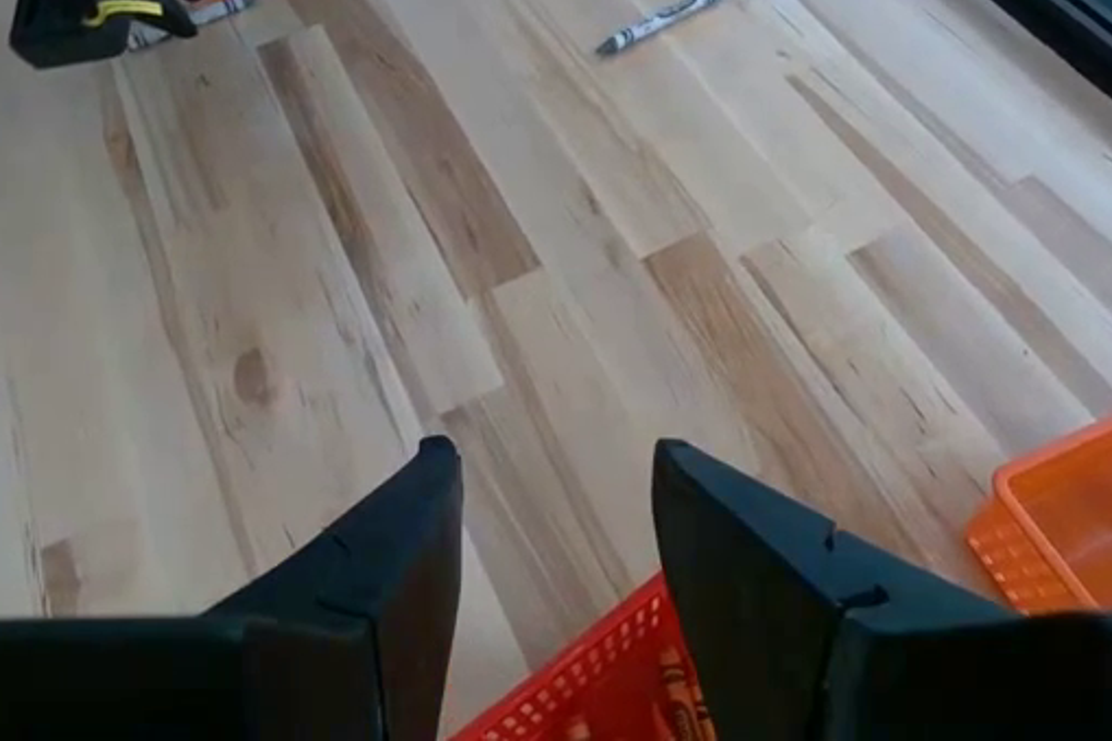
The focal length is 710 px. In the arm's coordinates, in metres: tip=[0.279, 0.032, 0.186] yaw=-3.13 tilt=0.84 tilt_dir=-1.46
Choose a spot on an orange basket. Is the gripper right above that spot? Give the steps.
Orange basket: at (1078, 534)
Spot straight below the gripper: (582, 617)
Error right in the image ≈ 0.200 m
Error up in the image ≈ 0.029 m
Image right, in the arm's axes = (cos(yaw), sin(yaw)) = (cos(-3.13), sin(-3.13)) = (-1.000, -0.012)
Image up, in the arm's axes = (-sin(yaw), cos(yaw)) = (0.012, -1.000)
Move = error right × image right + error up × image up = 0.200 × (-1.000, -0.012) + 0.029 × (0.012, -1.000) = (-0.200, -0.031) m
Goal = tip + move = (0.279, 0.032) + (-0.200, -0.031) = (0.079, 0.001) m
Length of the move = √((-0.200)² + (-0.031)²) = 0.202 m
Lined up (within 0.02 m)? 0.202 ≥ 0.02, so no
